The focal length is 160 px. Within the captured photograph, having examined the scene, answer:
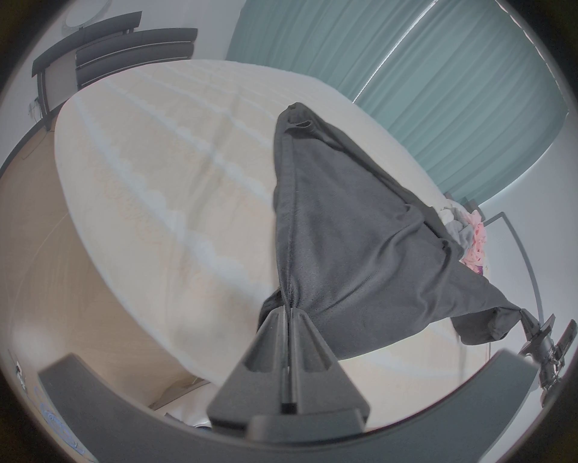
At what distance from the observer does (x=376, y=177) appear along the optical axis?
274mm

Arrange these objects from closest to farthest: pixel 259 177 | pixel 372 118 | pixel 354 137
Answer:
pixel 259 177 → pixel 354 137 → pixel 372 118

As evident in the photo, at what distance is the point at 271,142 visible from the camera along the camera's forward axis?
0.622 ft

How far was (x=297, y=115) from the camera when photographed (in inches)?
9.47

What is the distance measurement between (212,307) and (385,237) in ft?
0.66

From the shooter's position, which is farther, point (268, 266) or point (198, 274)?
point (268, 266)

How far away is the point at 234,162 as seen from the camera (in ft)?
0.48

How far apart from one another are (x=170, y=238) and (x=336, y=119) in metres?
0.48

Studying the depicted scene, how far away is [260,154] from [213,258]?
130 millimetres

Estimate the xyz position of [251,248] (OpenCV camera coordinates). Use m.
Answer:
(-0.028, 0.013, 0.118)

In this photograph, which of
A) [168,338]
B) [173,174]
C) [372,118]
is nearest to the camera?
[168,338]

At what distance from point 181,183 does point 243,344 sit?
13.2cm

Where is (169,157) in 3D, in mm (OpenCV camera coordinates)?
(-113, -69, 118)

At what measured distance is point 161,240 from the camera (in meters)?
0.09

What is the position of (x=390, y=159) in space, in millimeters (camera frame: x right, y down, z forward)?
(348, -241, 440)

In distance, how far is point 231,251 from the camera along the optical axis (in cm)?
11.0

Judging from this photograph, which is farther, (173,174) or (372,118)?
(372,118)

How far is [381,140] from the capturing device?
0.55 meters

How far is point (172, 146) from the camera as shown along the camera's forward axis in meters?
0.12

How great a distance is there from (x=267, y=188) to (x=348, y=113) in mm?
633

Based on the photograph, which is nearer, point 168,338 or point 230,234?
point 168,338

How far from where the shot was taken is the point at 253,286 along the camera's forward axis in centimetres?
10.4

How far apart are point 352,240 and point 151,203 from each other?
19.1 centimetres
